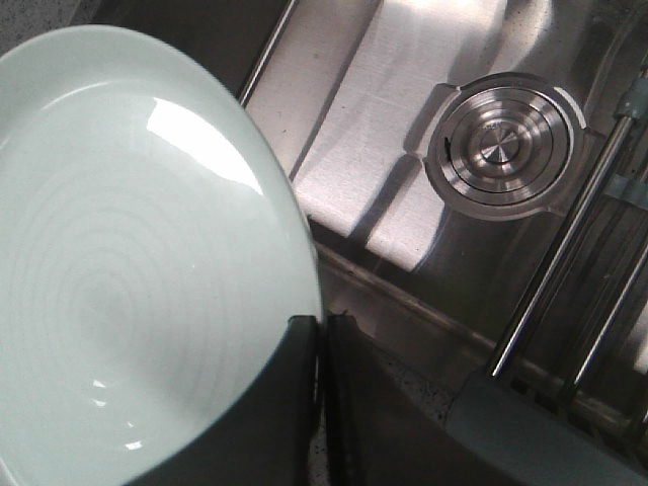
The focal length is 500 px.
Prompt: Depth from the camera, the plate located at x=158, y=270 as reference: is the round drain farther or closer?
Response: farther

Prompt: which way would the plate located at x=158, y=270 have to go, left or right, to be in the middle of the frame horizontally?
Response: right

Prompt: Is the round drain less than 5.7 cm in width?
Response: no

